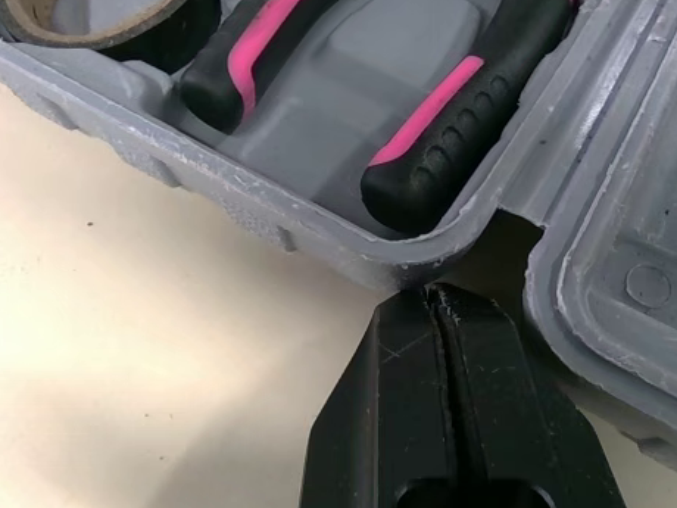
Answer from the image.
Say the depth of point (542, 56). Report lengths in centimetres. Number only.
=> 10.1
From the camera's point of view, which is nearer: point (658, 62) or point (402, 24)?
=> point (658, 62)
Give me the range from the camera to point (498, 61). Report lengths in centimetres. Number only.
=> 9.9
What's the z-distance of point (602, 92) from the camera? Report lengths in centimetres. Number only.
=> 9.1
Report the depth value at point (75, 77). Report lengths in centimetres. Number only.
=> 10.5
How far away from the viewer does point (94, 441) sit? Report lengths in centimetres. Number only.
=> 9.6
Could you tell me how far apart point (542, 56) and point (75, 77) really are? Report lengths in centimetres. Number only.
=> 8.2
